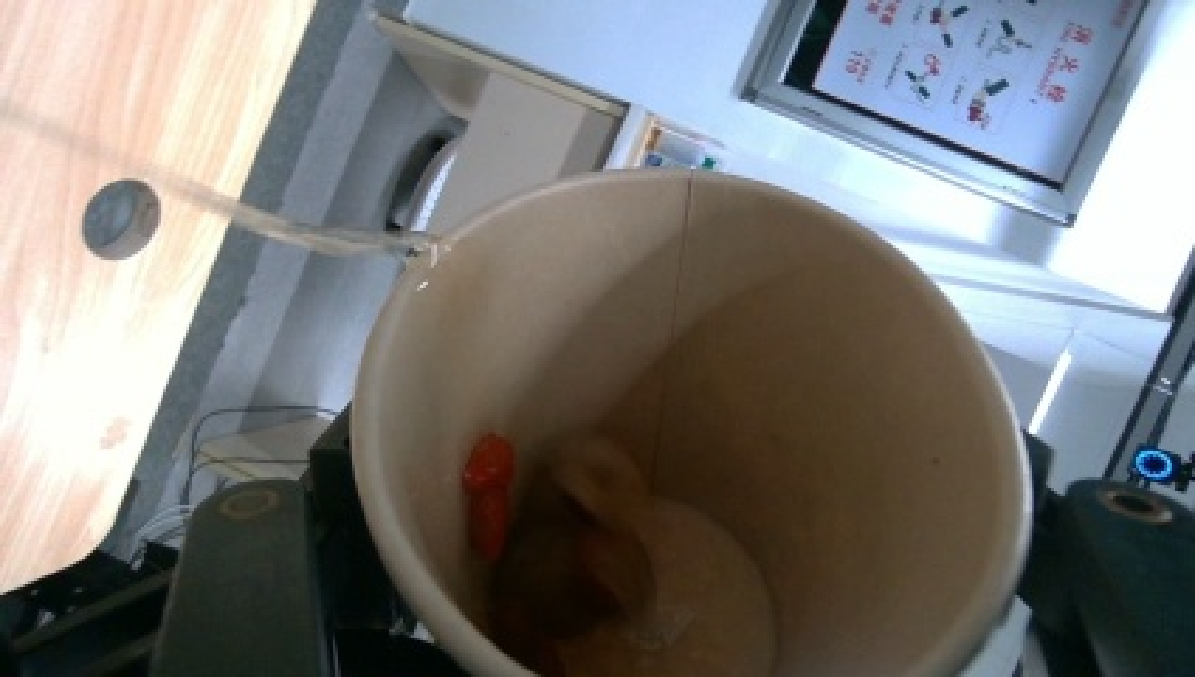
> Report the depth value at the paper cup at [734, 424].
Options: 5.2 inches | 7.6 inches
5.2 inches
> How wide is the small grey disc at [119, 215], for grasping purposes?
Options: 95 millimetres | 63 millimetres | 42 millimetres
42 millimetres
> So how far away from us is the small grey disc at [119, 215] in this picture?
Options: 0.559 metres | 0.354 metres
0.354 metres
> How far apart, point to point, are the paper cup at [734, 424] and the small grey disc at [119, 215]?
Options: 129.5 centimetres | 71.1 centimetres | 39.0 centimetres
39.0 centimetres
